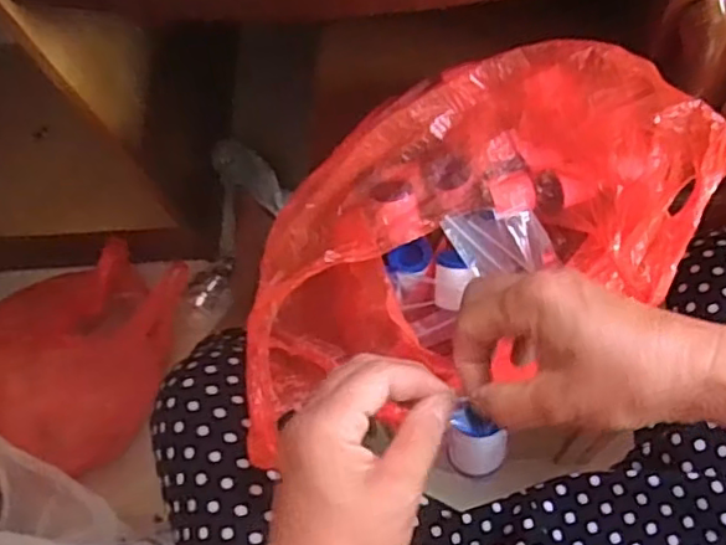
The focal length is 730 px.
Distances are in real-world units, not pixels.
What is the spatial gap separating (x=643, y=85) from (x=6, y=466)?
0.698 metres

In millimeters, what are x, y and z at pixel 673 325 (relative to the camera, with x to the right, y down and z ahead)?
(139, 24, 312)

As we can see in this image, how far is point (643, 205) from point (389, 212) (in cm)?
17.4

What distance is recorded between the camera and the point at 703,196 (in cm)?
40.1

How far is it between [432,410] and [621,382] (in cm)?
9.4

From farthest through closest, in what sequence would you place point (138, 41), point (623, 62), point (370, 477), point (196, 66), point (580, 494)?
point (196, 66) > point (138, 41) > point (580, 494) > point (623, 62) > point (370, 477)

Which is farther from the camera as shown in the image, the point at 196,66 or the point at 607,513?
the point at 196,66

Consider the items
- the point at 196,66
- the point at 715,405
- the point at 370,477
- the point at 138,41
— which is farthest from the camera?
the point at 196,66

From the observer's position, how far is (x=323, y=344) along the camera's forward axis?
0.524 metres

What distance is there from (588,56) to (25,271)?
3.161ft

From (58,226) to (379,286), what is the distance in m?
0.517

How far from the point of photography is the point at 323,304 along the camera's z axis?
20.88 inches

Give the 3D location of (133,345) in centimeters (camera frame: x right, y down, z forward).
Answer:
(-26.1, 8.4, 89.7)

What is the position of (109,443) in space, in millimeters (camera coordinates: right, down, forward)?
(-286, 196, 902)

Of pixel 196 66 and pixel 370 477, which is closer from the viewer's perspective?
pixel 370 477

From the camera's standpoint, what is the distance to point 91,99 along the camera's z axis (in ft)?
2.260

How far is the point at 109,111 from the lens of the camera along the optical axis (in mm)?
729

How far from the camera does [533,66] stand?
484 millimetres

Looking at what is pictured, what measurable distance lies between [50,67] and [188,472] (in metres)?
0.352

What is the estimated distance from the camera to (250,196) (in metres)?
0.964

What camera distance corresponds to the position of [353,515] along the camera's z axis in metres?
0.321

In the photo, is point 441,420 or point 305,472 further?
point 441,420

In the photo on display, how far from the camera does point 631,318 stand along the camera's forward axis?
1.031 feet
